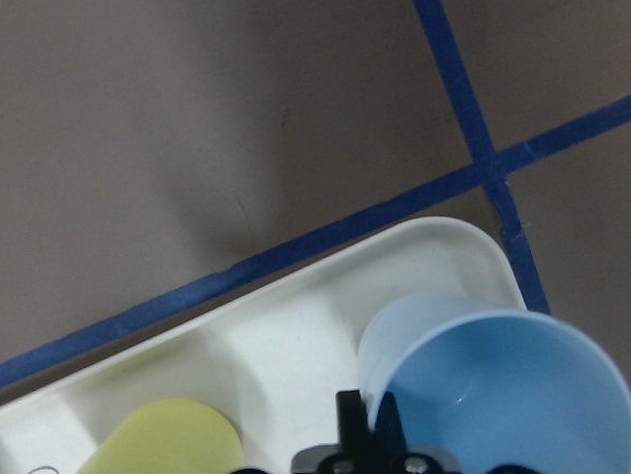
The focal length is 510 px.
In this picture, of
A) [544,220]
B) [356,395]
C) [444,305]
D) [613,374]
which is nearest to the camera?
[356,395]

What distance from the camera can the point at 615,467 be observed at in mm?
152

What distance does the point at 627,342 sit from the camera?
0.768ft

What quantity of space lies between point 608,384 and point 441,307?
0.200 ft

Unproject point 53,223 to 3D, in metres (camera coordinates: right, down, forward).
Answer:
(-0.108, -0.005, 0.213)

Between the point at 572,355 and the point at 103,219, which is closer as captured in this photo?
the point at 572,355

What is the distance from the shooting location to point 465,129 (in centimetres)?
21.1

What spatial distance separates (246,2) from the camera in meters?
0.198

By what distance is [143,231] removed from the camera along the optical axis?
0.705 feet

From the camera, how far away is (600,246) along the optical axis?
0.735 ft

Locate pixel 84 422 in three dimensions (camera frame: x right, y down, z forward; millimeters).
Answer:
(-103, 83, 227)

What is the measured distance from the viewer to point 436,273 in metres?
0.220

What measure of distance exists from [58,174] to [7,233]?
34 mm

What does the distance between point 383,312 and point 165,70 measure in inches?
5.23

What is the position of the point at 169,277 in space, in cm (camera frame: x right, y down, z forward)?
(-6.2, 1.7, 21.9)

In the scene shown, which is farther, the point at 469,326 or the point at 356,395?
the point at 469,326

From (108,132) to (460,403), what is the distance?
0.183 m

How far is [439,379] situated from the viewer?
217mm

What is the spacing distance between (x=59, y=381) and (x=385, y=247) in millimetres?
152

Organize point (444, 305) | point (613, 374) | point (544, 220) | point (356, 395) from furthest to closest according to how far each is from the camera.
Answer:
point (544, 220) → point (444, 305) → point (613, 374) → point (356, 395)

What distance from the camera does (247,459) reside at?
0.775 feet

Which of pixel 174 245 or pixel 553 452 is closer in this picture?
pixel 553 452

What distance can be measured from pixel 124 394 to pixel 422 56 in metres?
0.192
